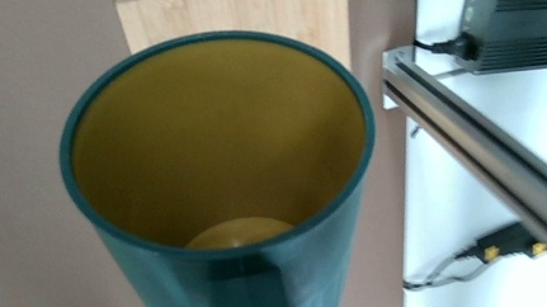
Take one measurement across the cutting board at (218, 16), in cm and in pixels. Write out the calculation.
Real size: about 23.8 cm
Opposite edges: (120, 21), (346, 11)
Apparent size = sqrt((346 - 120)^2 + (21 - 11)^2) = 226 px
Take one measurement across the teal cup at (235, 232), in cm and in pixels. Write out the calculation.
Real size: about 7.6 cm
Opposite edges: (141, 297), (373, 138)
Apparent size = sqrt((373 - 141)^2 + (297 - 138)^2) = 281 px
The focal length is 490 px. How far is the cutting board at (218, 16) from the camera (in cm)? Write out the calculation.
Distance = focal length * real size / apparent size = 490 * 23.8 / 226 = 51.6 cm
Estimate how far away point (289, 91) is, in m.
0.17
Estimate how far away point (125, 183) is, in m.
0.15
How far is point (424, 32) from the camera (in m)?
0.62
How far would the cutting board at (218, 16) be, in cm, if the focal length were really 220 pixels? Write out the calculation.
Distance = focal length * real size / apparent size = 220 * 23.8 / 226 = 23.2 cm
